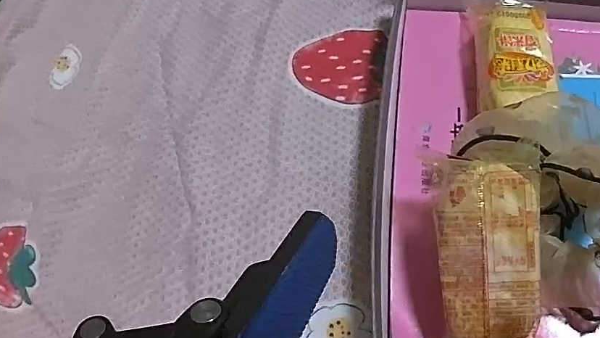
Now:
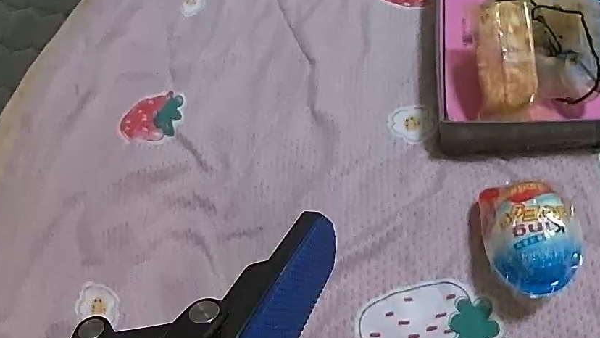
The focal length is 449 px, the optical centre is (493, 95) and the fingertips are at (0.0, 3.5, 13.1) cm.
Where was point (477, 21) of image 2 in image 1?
[445, 190]
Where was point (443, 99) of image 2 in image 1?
[387, 297]
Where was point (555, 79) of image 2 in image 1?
[567, 281]
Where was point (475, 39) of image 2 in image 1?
[441, 209]
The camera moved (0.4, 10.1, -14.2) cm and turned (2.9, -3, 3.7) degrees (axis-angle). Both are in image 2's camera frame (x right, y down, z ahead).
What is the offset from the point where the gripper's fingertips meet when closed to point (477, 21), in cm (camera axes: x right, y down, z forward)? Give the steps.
In image 1: (445, 190)
Lens distortion: small
Corrected for the turn = (445, 190) rotated by (-2.9, 3, -3.7) degrees = (475, 216)
Disparity in y = 216 − 21 = 195 px
Pixels from centre = 216 − 95 = 121 px
Depth = (focal length × move down − pixels from centre × move ahead) ÷ disparity = (449 × 10.1 − 121 × (-14.2)) ÷ 195 = (4534.9 − (-1718.2)) ÷ 195 = 6253.1 ÷ 195 = 32.1 cm
Right of the camera = (x − centre x) × depth ÷ focal length = (477 − 493) × 32.1 ÷ 449 = -1.1 cm
Down from the camera = (y − centre y) × depth ÷ focal length = (21 − 95) × 32.1 ÷ 449 = -5.3 cm
From the fingertips = (right, down, depth) − fingertips = (-1.1, -5.3, 32.1) − (0.0, 3.5, 13.1) = (-1.1, -8.8, 19.0) cm
Would the fingertips close on that exact spot? no
